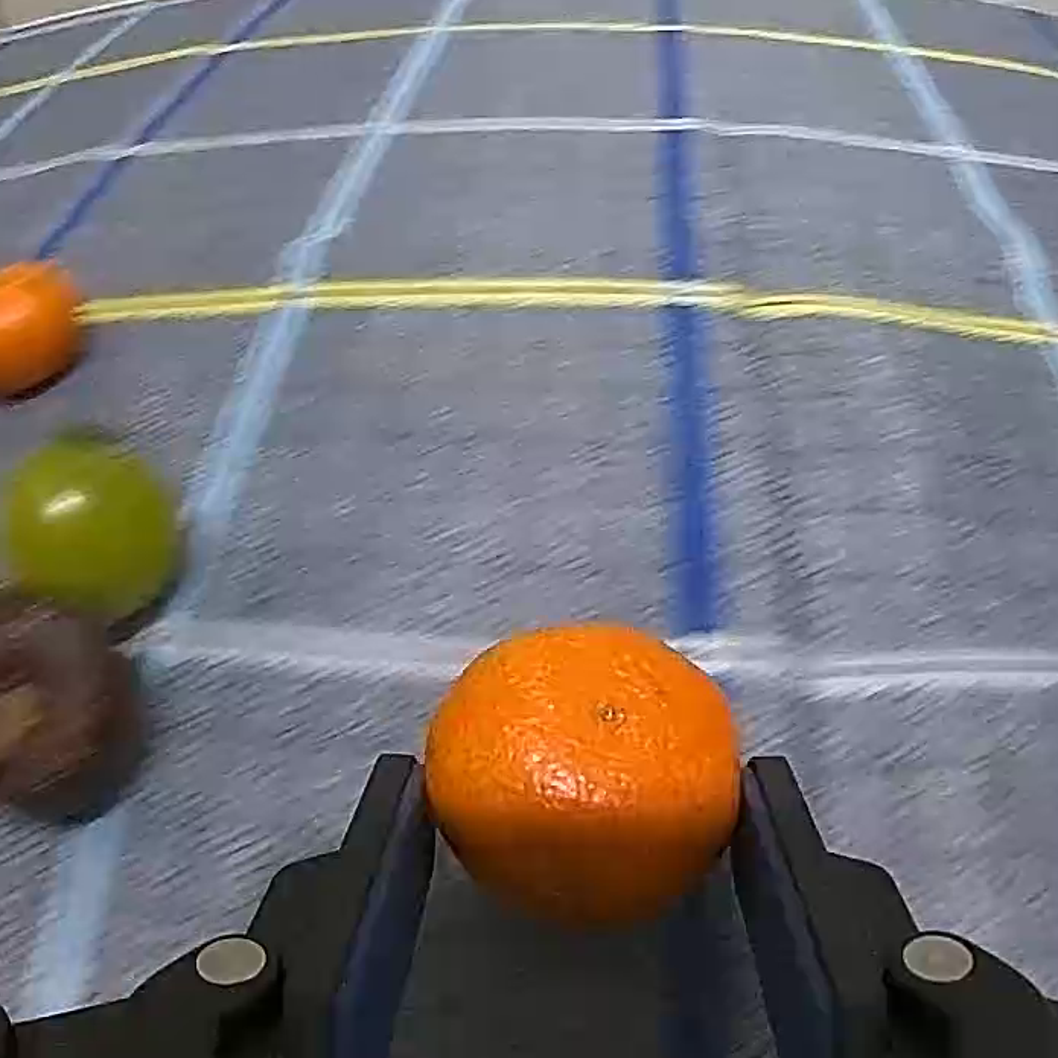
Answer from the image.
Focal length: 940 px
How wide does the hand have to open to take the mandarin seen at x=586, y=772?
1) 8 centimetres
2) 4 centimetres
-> 2
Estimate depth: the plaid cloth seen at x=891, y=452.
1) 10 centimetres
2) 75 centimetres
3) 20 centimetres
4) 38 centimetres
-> 3
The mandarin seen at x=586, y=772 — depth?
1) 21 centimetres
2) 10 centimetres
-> 2
